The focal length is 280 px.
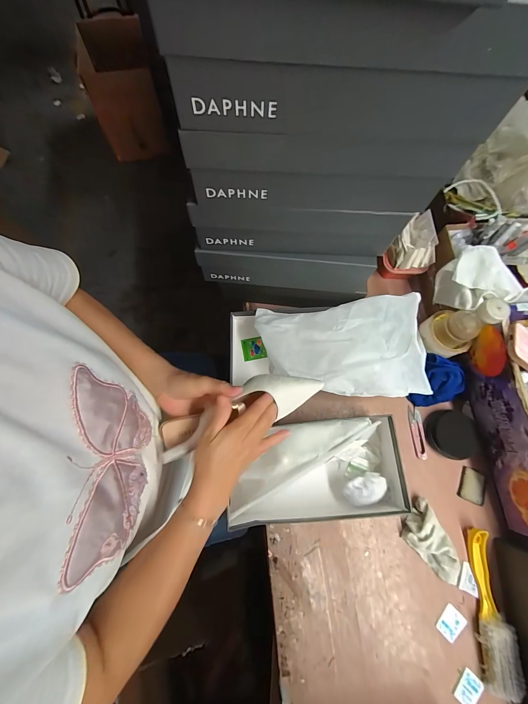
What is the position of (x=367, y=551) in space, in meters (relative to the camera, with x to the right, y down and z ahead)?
(0.188, 0.362, 0.506)

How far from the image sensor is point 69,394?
251 mm

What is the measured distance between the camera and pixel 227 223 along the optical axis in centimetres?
38.6

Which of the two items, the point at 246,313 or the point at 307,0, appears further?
the point at 246,313

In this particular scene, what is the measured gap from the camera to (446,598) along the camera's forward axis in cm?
48.3

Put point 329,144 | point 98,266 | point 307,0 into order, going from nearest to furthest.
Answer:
point 307,0 < point 329,144 < point 98,266

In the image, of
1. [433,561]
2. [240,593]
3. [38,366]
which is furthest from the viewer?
[240,593]

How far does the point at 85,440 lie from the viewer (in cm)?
26.1

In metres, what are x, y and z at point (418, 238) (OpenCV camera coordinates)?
(0.349, -0.255, 0.628)

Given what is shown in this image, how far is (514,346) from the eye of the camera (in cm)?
46.3

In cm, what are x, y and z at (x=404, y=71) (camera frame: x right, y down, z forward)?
(11.0, -22.0, 21.9)

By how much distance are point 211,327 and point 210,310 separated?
0.095 metres

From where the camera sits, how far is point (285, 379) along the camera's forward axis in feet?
1.314

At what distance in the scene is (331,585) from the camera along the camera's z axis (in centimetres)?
48.9

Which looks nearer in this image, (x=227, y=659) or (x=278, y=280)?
(x=278, y=280)

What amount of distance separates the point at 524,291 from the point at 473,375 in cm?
17.6

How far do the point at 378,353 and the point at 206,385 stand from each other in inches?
12.47

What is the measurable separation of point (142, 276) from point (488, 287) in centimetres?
142.1

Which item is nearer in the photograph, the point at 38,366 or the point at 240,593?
the point at 38,366

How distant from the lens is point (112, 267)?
1.408 m

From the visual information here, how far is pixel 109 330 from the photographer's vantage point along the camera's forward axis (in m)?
0.386

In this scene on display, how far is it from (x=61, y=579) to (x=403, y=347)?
54.8cm

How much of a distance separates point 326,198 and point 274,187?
68mm
